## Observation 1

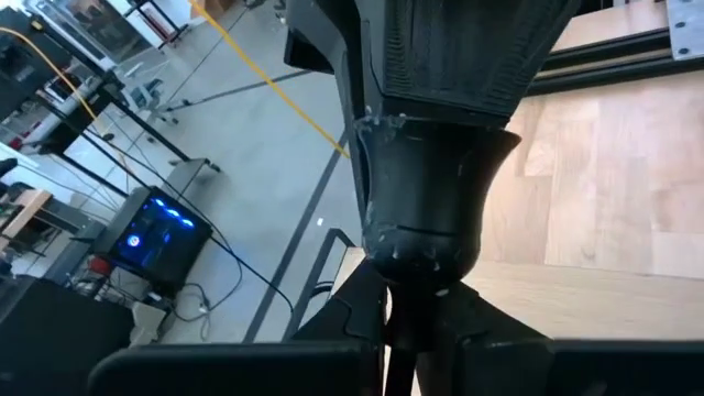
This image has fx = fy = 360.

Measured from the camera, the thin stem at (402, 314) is 0.08 m away.
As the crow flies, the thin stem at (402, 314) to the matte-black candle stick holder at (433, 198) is 0.03 m.
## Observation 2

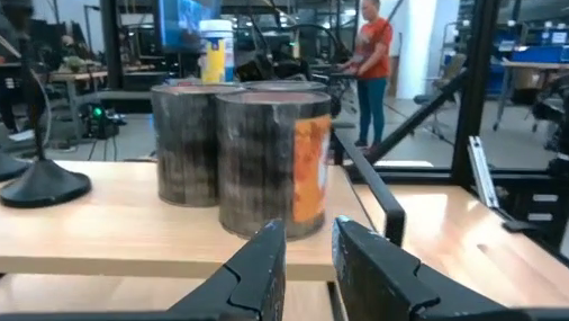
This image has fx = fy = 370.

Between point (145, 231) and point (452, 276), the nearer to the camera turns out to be point (145, 231).
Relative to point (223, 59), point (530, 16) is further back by 3.58 m.
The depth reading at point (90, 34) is 5.07 m.
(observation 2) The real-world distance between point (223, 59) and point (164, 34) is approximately 0.22 m.
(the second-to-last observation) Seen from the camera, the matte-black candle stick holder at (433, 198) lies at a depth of 0.07 m.
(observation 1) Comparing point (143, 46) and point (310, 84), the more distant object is point (143, 46).
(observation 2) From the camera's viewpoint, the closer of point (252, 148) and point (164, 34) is point (252, 148).
